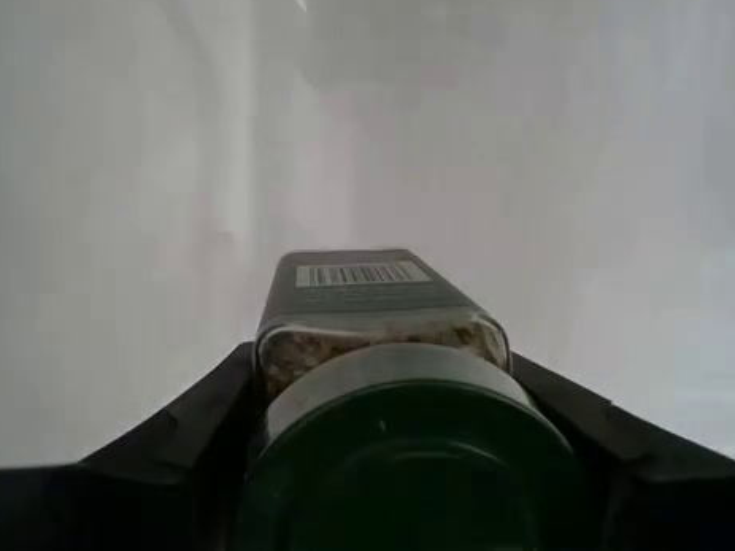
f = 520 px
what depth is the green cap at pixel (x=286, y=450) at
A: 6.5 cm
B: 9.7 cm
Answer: A
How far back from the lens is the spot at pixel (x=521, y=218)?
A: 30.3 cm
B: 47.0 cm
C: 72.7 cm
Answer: A
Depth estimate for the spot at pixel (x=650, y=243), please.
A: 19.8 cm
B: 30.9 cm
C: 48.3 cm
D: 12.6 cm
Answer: B
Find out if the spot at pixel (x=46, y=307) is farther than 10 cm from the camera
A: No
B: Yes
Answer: B
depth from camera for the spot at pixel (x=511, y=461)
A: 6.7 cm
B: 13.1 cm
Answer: A
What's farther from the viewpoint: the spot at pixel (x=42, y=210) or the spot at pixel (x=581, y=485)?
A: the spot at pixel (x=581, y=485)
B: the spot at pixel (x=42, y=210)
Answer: B
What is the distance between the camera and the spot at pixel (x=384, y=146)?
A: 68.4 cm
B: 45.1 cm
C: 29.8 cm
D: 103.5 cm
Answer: C
